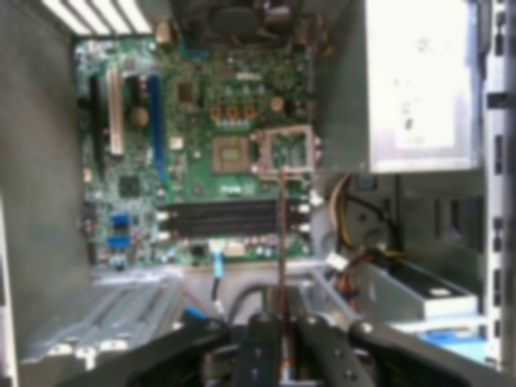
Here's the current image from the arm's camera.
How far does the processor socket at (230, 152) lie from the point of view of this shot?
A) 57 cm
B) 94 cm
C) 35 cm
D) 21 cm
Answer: C)
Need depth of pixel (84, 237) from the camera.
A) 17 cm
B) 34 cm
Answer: B)
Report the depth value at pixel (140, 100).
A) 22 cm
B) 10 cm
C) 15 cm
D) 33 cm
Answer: D)
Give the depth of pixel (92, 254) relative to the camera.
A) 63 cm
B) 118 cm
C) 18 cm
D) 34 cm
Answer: D)
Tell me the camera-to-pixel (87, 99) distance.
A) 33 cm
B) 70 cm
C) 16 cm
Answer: A)
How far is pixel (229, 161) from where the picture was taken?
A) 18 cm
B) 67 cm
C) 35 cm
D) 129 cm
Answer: C)
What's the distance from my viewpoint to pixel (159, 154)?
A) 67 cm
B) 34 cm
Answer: B)
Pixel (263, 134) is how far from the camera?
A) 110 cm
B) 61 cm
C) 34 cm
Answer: C)
